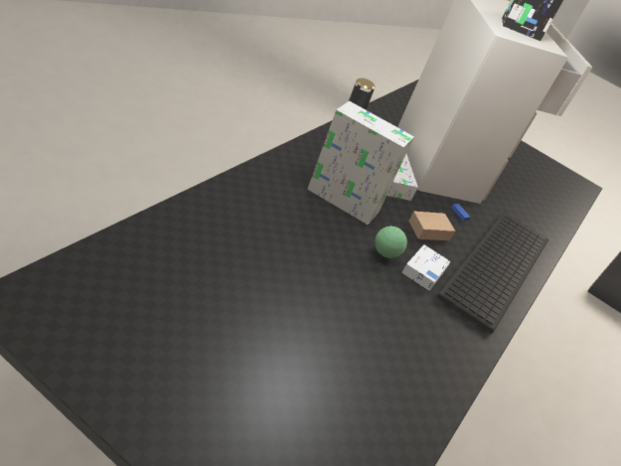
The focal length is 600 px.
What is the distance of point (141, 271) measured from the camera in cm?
103.7

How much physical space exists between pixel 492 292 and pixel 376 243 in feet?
0.877

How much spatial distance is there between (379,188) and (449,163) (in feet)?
0.906

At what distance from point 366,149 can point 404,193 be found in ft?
0.783

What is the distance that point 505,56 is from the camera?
128.2 centimetres

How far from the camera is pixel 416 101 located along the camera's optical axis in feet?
5.296

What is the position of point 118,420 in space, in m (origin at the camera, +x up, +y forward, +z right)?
(-0.257, 0.822, -0.262)

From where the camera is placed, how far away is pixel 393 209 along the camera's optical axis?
141.0 centimetres

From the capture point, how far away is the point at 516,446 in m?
1.904

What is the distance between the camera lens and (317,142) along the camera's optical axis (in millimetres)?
1534

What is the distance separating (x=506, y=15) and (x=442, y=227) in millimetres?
486

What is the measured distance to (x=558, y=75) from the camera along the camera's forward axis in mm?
1330

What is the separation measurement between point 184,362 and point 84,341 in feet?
0.489

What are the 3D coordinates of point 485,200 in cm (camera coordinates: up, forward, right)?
(8.6, 156.8, 46.0)

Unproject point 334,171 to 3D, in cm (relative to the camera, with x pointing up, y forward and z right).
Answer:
(13.4, 130.8, 5.2)

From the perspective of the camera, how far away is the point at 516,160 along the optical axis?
1801 mm

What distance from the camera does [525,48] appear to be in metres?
1.273
